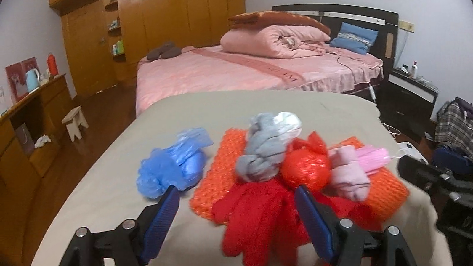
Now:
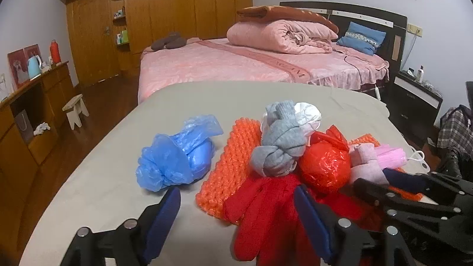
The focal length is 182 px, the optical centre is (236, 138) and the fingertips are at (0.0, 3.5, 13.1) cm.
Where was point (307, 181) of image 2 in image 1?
[287, 184]
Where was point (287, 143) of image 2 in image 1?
[266, 152]
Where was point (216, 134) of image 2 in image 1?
[206, 145]
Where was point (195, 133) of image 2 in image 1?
[187, 145]
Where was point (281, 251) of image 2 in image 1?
[264, 247]
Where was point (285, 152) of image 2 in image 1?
[265, 159]
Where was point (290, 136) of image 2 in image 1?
[269, 145]
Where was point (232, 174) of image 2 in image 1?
[221, 181]
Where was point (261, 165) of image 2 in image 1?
[245, 172]
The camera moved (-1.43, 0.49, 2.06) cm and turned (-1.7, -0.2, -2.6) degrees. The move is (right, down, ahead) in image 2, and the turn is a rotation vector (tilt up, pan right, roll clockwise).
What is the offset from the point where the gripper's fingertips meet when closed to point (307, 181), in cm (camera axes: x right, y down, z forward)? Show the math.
Match in image 1: (287, 184)
Lens distortion: too large to triangulate
Depth by eye ~ 15.7 cm
Right of the camera ~ 6.5 cm
Down from the camera ~ 4.0 cm
From the fingertips = (right, down, depth) - fingertips = (6.5, 4.0, 15.7) - (0.0, 3.5, 13.1) = (6.5, 0.5, 2.6) cm
Between the fingers? no
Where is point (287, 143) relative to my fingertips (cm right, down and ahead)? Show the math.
Match in image 1: (266, 152)
Lens distortion: small
With the camera's turn undone = (266, 152) rotated by (1.7, 0.2, 2.6) degrees = (266, 148)
Shift in x = 266 - 287 = -21 px
Pixels from centre = 266 - 236 = 30 px
Depth = (focal length * move right - pixels from centre * move ahead) / shift = (182 * (-1.43) - 30 * 2.06) / (-21) = (-260.26 - 61.8) / (-21) = -322.06 / (-21) = 15.3 cm
Right of the camera = (x - centre x) * depth / focal length = (287 - 236) * 15.3 / 182 = 4.3 cm
Down from the camera = (y - centre y) * depth / focal length = (143 - 138) * 15.3 / 182 = 0.4 cm
From the fingertips = (right, down, depth) - fingertips = (4.3, 0.4, 15.3) - (0.0, 3.5, 13.1) = (4.3, -3.1, 2.2) cm
Between the fingers? no
